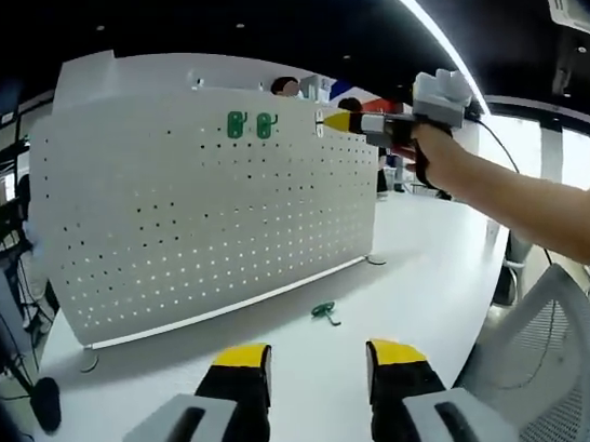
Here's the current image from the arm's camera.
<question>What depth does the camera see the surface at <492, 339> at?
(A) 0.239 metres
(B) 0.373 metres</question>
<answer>A</answer>
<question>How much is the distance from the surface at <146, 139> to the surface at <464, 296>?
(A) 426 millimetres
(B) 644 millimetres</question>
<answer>B</answer>
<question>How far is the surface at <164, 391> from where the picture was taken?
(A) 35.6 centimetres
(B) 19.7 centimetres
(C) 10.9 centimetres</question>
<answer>B</answer>
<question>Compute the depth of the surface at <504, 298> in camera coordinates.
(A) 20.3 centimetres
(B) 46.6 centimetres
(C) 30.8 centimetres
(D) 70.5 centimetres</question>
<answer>D</answer>
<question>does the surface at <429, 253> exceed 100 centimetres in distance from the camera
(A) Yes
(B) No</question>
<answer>B</answer>
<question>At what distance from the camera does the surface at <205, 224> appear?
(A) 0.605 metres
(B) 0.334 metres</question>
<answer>B</answer>
